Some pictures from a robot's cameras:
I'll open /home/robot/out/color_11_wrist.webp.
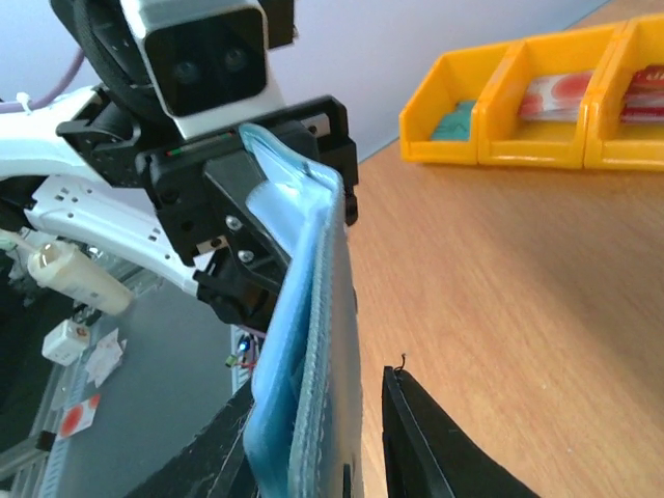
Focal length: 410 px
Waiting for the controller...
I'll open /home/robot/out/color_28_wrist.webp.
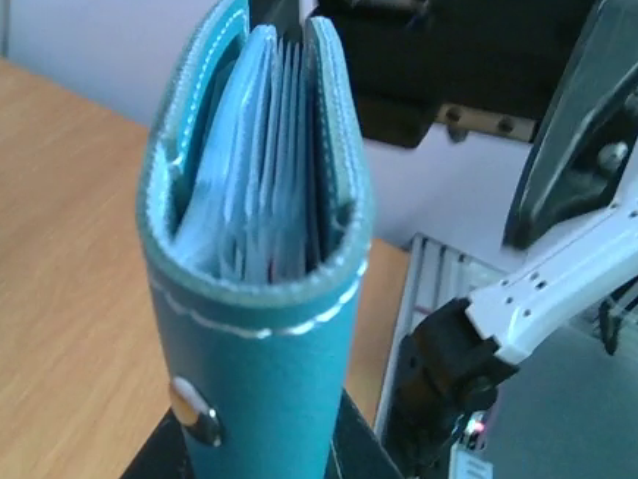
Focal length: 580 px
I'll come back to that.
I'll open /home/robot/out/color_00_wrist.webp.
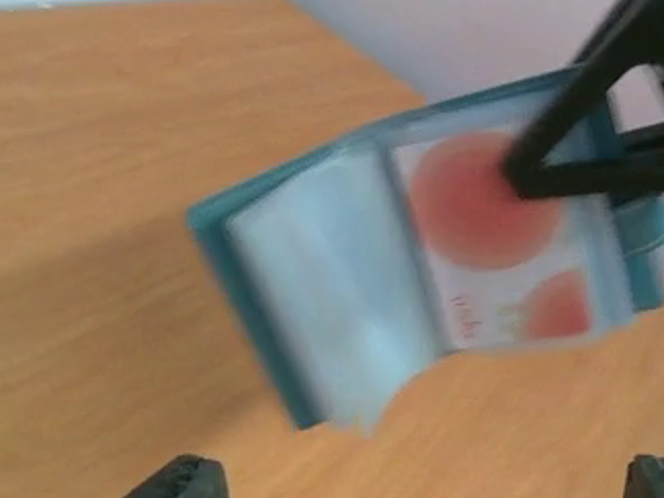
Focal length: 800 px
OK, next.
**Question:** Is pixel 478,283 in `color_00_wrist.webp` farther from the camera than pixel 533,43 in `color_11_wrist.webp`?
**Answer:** Nope

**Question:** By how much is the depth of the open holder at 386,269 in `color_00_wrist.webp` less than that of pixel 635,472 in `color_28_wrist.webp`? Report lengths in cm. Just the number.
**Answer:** 40.1

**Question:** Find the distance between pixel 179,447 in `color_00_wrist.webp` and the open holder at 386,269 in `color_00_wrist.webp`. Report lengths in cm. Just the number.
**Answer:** 17.2

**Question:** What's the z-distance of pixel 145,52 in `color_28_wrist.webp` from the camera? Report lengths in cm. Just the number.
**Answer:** 80.3

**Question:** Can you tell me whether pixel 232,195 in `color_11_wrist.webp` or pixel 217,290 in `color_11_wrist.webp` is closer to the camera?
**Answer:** pixel 232,195 in `color_11_wrist.webp`

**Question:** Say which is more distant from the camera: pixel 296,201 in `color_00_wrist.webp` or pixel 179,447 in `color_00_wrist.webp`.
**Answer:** pixel 179,447 in `color_00_wrist.webp`

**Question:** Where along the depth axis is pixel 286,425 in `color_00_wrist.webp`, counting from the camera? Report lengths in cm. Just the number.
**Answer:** 44.3

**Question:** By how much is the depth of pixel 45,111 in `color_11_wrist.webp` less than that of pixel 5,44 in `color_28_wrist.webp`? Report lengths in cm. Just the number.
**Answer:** 54.3

